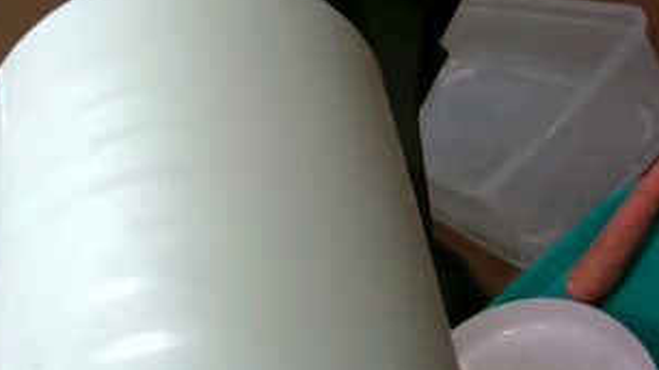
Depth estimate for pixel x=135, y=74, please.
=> roughly 3.4 in
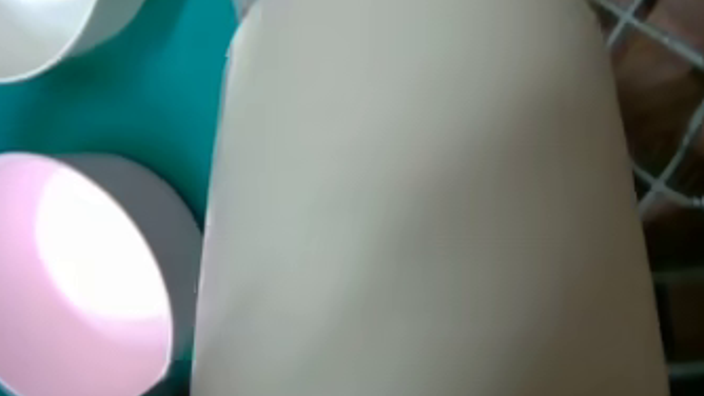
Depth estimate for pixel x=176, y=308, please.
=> roughly 11.0 in
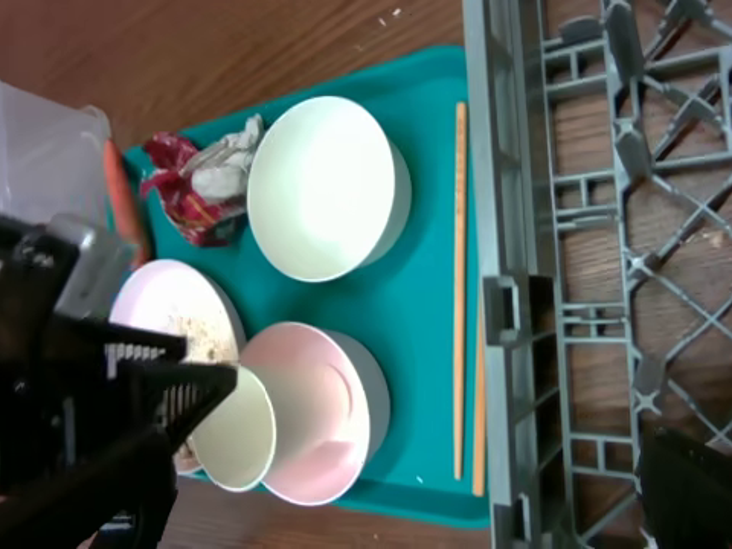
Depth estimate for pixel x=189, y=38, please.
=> roughly 18.9 in
